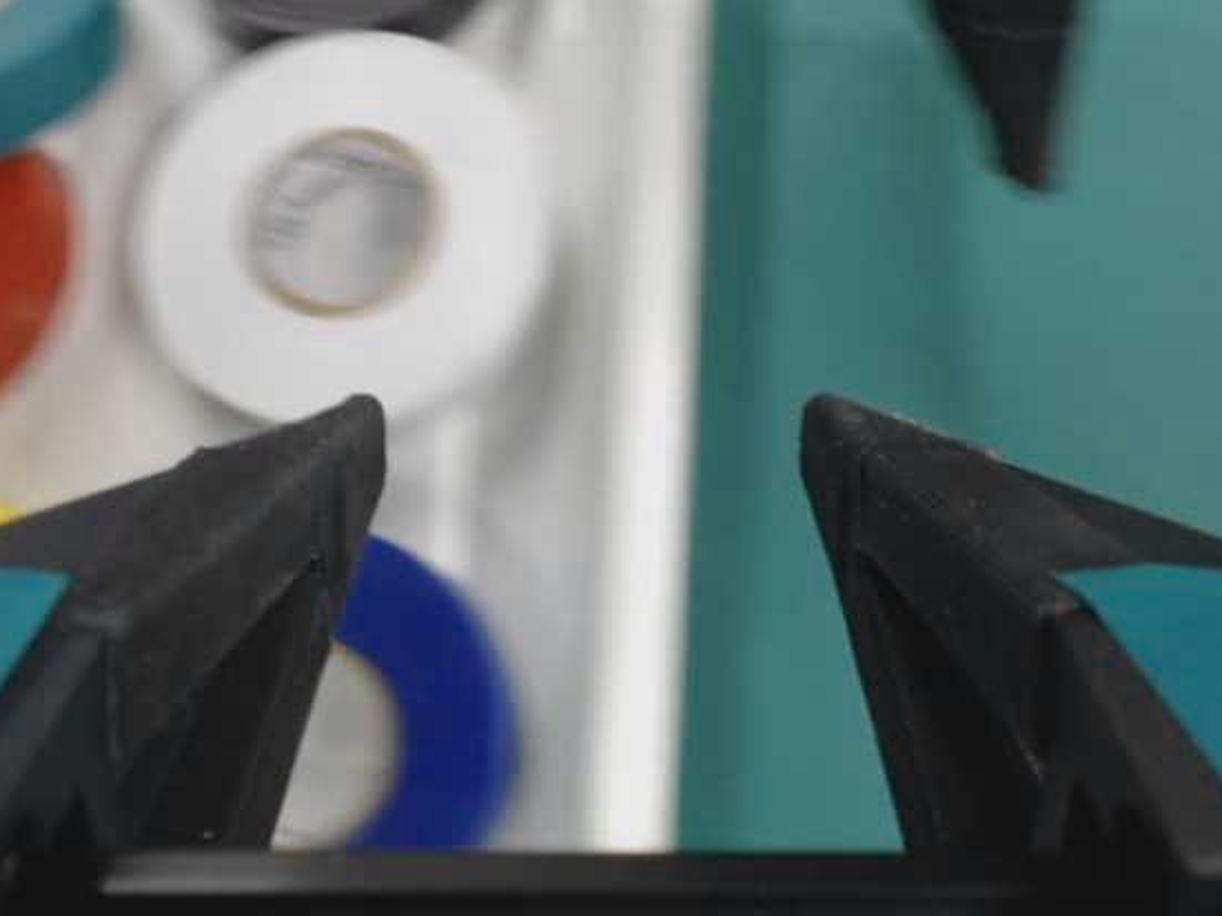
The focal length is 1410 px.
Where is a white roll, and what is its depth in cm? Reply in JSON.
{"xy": [344, 233], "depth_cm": 27.0}
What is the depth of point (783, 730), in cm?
24.2
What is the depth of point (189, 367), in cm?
25.0
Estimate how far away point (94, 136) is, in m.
0.286
